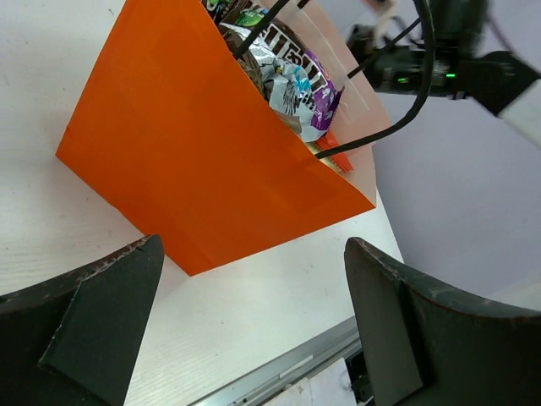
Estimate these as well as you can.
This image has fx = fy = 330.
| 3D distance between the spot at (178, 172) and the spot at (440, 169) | 69 centimetres |
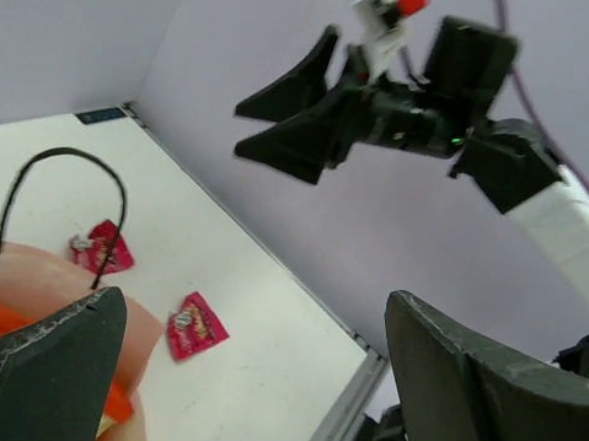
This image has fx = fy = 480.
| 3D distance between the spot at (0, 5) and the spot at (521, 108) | 72 centimetres |
